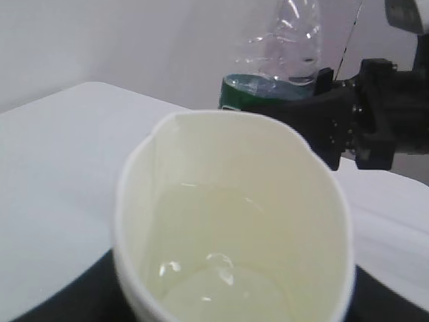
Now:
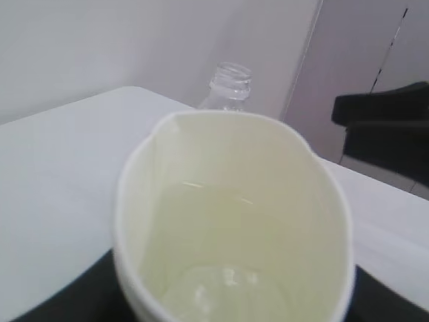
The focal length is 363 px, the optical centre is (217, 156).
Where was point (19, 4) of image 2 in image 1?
out of view
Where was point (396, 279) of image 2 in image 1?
[368, 251]
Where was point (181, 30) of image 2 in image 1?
[141, 20]
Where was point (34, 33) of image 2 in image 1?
out of view
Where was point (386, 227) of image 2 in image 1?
[356, 202]
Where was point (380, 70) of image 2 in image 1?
[345, 49]
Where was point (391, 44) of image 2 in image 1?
[354, 22]
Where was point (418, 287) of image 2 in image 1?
[390, 257]
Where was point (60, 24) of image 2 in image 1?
[8, 22]
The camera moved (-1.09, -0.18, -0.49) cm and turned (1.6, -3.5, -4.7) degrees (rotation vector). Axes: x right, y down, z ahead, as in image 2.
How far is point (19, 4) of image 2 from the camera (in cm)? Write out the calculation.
Match in image 1: out of view, so can't triangulate
Depth ≈ 40.9 cm
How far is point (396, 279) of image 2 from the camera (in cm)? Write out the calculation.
Match in image 1: (368, 251)
Lens distortion: small
With the camera's turn undone = (368, 251) rotated by (-1.6, 3.5, 4.7) degrees = (387, 278)
Parallax in x = 387 - 396 = -9 px, too small to triangulate
Depth ≈ 35.9 cm
